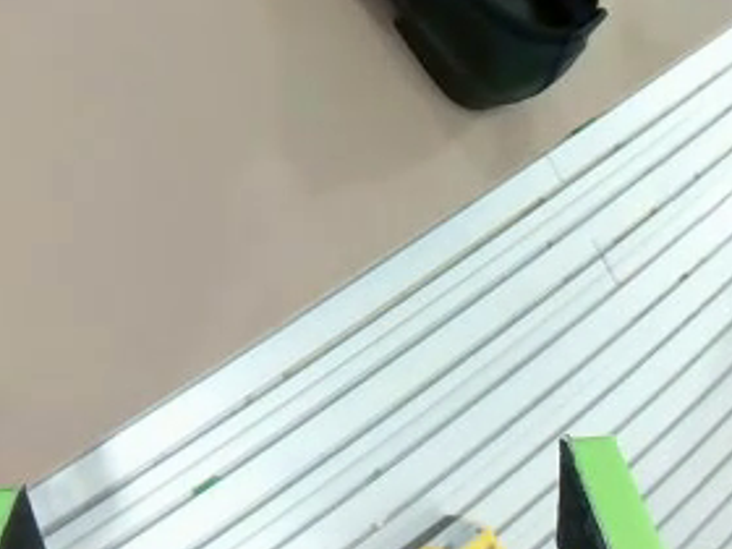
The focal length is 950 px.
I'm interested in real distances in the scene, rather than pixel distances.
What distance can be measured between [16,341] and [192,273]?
0.299 feet

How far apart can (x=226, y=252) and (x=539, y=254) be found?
0.31 metres

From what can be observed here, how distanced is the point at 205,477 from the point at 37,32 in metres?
0.30

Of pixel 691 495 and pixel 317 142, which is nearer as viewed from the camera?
pixel 317 142

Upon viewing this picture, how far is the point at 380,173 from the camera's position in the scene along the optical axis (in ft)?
1.64

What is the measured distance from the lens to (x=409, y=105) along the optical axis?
0.51m

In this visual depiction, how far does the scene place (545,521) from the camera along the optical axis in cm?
68.4

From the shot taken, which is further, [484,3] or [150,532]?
[150,532]

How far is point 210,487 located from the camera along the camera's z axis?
0.59 meters

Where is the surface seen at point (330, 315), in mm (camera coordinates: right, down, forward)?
(-23, 27, 633)

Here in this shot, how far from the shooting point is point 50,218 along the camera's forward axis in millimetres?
430

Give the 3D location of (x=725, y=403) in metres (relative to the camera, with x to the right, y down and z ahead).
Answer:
(0.305, 0.112, 0.765)

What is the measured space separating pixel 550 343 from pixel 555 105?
211 millimetres

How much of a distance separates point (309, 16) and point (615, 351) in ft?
1.23

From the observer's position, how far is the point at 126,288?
442mm

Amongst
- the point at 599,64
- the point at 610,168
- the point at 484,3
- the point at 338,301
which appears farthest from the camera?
the point at 610,168

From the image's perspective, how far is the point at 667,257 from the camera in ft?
2.47

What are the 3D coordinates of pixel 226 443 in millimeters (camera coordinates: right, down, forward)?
(-88, 108, 598)

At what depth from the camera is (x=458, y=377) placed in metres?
0.67

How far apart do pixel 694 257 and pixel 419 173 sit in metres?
0.35

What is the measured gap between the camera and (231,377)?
23.73 inches

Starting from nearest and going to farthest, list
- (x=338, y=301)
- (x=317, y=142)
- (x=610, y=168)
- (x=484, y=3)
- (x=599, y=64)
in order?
1. (x=484, y=3)
2. (x=317, y=142)
3. (x=599, y=64)
4. (x=338, y=301)
5. (x=610, y=168)

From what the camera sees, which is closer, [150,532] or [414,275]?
[150,532]
